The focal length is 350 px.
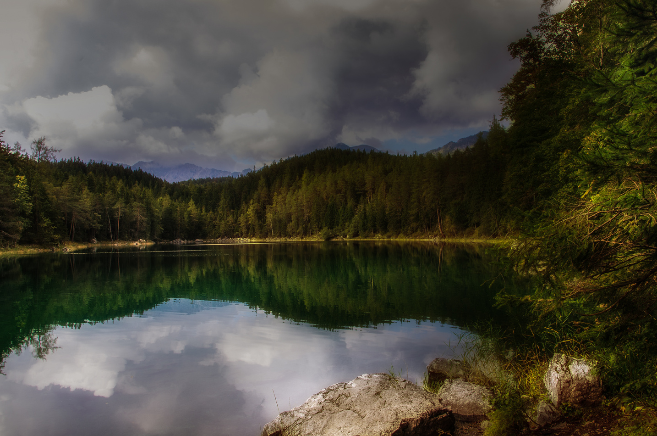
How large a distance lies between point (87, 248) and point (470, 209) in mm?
77941

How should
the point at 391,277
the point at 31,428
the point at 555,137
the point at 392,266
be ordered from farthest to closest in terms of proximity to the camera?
1. the point at 392,266
2. the point at 391,277
3. the point at 555,137
4. the point at 31,428

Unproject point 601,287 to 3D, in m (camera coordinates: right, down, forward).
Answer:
(3.69, 0.94, 4.57)

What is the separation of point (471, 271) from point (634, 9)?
2218 cm

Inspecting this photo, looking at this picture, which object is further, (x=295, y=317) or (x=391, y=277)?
(x=391, y=277)

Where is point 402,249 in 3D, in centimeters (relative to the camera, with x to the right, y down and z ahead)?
(1129, 490, 5264)

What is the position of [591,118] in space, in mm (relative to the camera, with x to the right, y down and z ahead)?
(10145, -3830, 13083)

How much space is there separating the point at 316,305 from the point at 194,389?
10.1 meters

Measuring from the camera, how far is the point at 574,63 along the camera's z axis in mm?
17752

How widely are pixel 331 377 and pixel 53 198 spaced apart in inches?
3004

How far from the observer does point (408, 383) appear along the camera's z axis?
6679 millimetres

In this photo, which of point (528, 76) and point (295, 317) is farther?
point (528, 76)

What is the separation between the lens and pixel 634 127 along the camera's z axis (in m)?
4.63

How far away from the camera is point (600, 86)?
464 cm

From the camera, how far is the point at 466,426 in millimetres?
5791

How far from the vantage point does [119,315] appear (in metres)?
17.4

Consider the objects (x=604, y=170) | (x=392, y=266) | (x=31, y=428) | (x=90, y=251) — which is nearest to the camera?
(x=604, y=170)

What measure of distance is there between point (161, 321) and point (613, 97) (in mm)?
17494

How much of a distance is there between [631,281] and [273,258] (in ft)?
149

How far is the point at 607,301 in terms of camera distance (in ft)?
15.4

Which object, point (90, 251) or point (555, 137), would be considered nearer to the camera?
point (555, 137)

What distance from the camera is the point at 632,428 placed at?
4000mm

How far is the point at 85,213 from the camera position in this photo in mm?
77922
